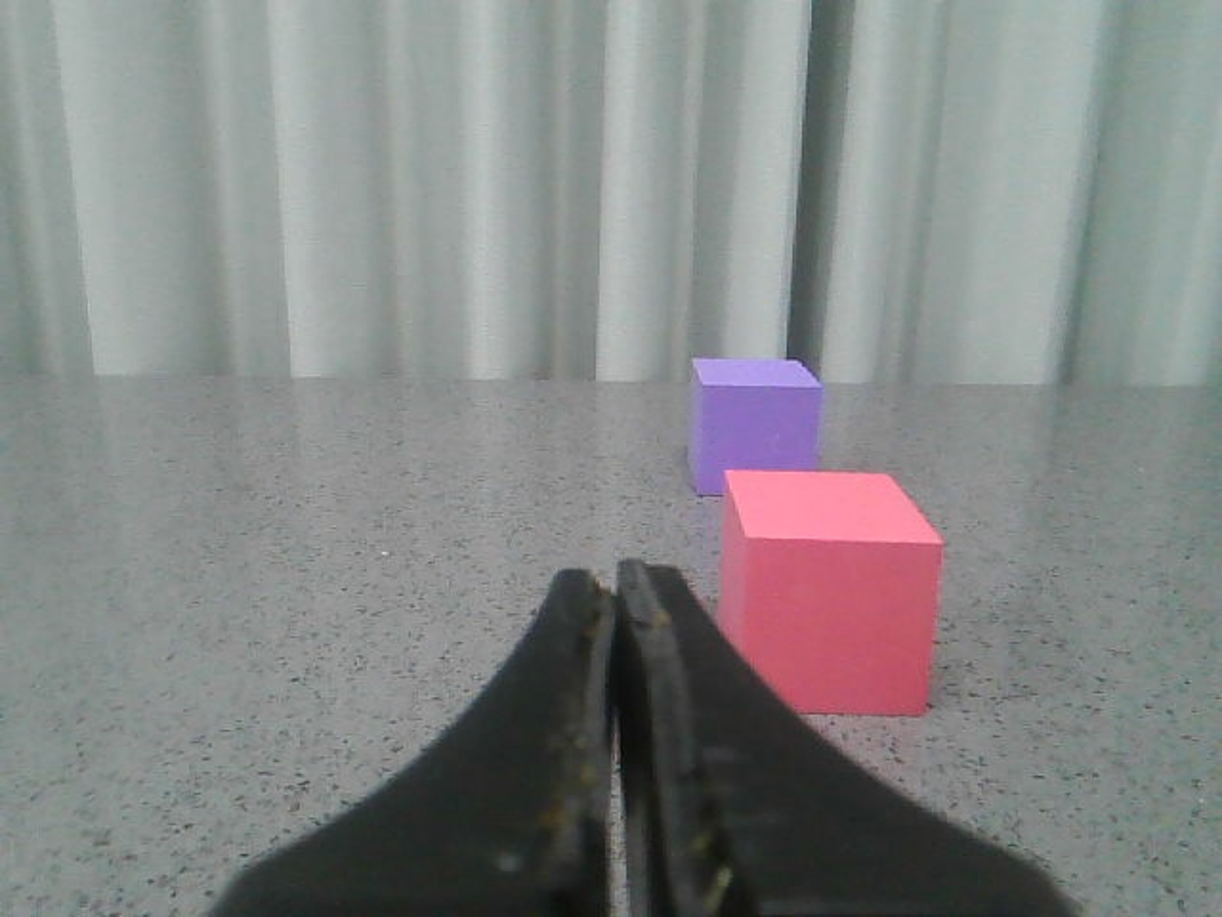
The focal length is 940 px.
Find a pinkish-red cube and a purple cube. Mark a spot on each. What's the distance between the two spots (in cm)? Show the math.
Pinkish-red cube: at (829, 589), depth ≈ 29.4 cm
Purple cube: at (755, 423), depth ≈ 47.4 cm
Difference in the image plane ≈ 5.1 cm
Depth difference = 47.4 − 29.4 = 18.0 cm
Straight-line distance = √(difference in the image plane² + depth difference²) = √(5.1² + 18.0²) = 18.7 cm
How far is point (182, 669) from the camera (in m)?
0.321
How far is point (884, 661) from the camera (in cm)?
30.1
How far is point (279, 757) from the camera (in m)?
0.278
